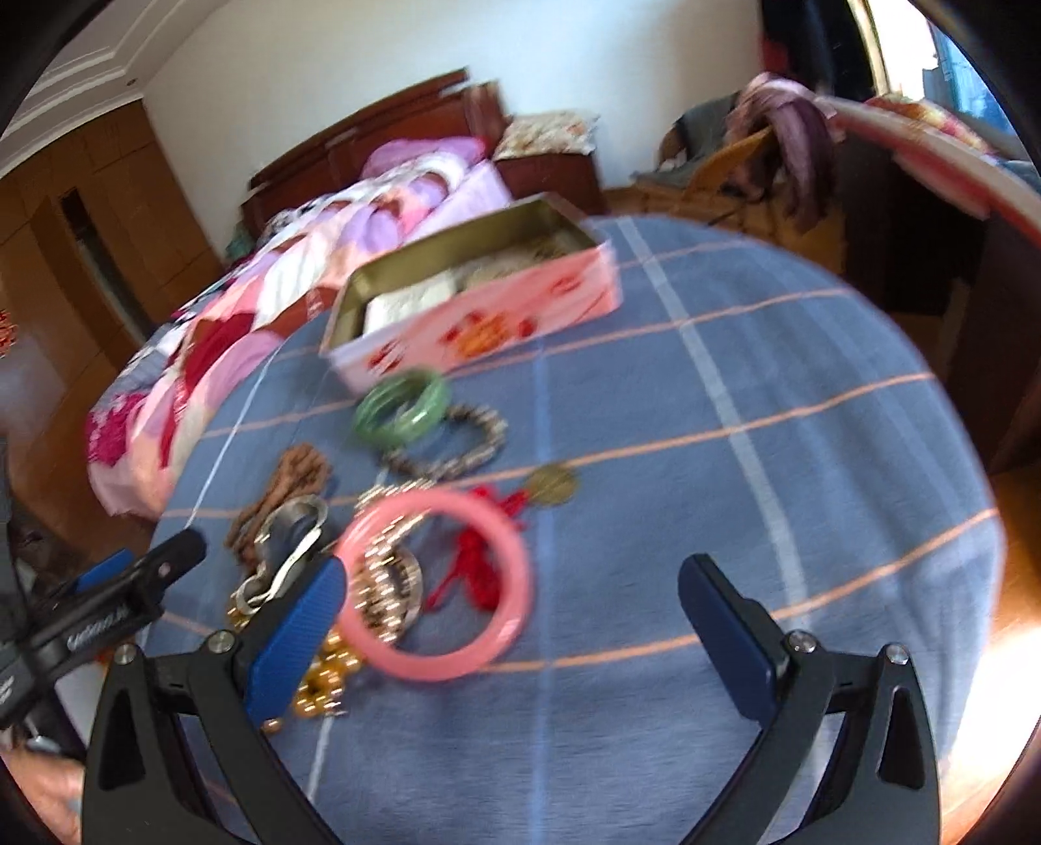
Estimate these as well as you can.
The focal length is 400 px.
> I'd like to know the distance between the brass coin located at x=551, y=485 and the wooden nightstand located at x=569, y=174. Use cm. A rough figure will do.
About 209 cm
> Determine whether the brass coin located at x=551, y=485 is wider than 1.1 cm.
Yes
> How far is the purple pillow located at x=399, y=151 located from the blue checked cloth located at x=746, y=415 (cm)? A rough figure will do.
About 224 cm
> Give the depth of the brass coin located at x=551, y=485 relative to the camera. Use cm. A rough figure will do.
About 18 cm
